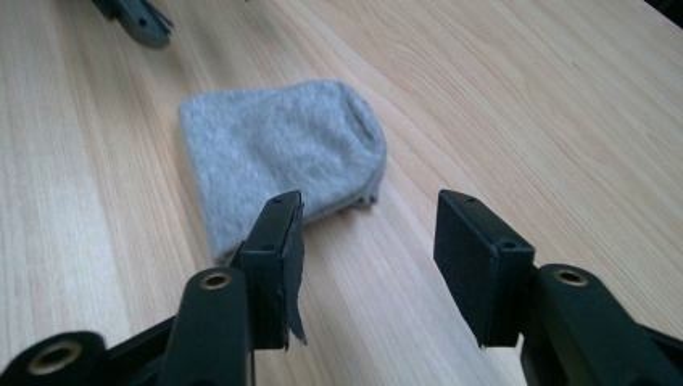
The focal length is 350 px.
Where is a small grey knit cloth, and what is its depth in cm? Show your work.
Location: (281, 140)
Edge pixels: (199, 181), (382, 138)
Size in the image = sqrt((382 - 199)**2 + (181 - 138)**2) = 188 px
True size ~ 8.1 cm
Distance = focal length * true size / size in the image = 350 * 8.1 / 188 = 15.1 cm
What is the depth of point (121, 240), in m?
0.141
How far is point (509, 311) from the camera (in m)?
0.072
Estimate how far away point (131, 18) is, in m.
0.145
